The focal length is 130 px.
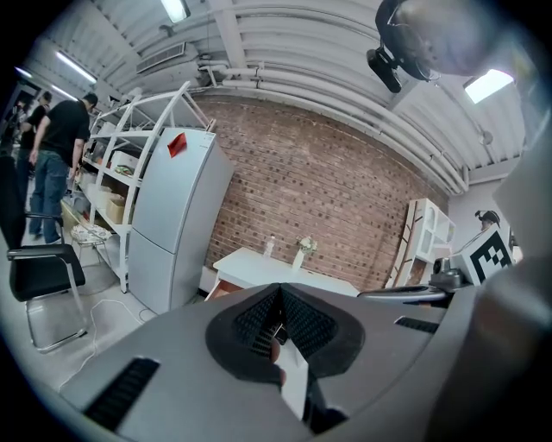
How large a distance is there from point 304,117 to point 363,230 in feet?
4.783

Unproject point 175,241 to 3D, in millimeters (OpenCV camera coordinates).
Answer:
(-645, 137, 704)

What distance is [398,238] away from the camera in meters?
1.268

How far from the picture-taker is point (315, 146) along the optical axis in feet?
4.240

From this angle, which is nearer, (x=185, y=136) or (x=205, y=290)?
(x=185, y=136)

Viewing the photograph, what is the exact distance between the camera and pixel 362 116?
1.072 metres

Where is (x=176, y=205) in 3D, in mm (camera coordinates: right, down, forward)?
(-633, -87, 702)

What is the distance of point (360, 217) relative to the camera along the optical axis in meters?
1.275

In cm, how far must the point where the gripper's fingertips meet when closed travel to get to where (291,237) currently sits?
118.4

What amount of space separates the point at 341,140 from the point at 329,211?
2.826 ft

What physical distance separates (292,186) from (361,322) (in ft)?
4.290

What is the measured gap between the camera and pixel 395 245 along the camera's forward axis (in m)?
1.267

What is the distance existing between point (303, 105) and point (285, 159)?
30.29 inches

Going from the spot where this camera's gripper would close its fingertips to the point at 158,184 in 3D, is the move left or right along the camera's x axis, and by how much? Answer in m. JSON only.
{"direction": "left", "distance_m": 0.822}

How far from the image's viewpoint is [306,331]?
64mm

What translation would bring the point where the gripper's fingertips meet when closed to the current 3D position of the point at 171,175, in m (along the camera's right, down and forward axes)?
(-0.704, -0.343, 0.588)

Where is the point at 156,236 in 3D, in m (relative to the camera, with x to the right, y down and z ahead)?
(-0.819, 0.118, 0.700)

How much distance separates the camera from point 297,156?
1.292 metres

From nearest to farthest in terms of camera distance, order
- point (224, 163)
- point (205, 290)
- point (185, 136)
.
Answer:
point (185, 136), point (224, 163), point (205, 290)

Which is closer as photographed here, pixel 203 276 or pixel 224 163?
pixel 224 163

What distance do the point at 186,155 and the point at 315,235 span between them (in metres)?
1.262

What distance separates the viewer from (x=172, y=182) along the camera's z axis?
69.9 cm

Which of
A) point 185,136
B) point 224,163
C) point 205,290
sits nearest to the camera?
point 185,136

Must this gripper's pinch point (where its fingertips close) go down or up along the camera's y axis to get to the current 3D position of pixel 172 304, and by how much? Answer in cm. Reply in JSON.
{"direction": "down", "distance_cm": 62.4}

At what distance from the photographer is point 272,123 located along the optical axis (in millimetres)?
1303

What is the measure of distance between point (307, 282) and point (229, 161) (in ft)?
3.966
